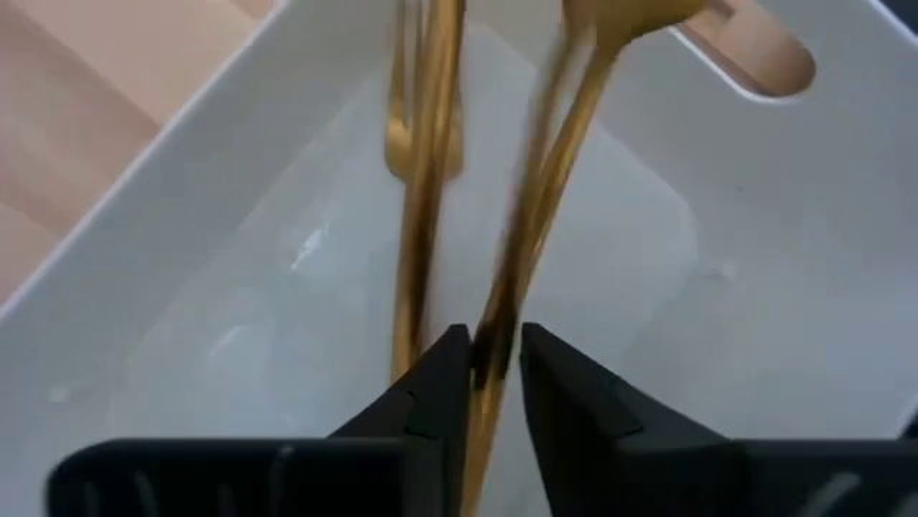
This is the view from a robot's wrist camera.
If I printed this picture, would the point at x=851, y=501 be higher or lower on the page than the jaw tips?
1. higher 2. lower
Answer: 2.
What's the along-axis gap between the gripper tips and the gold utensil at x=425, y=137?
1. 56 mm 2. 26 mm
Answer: 1.
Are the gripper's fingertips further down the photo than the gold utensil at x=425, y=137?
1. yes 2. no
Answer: 1.
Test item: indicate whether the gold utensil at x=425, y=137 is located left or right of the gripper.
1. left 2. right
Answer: 1.
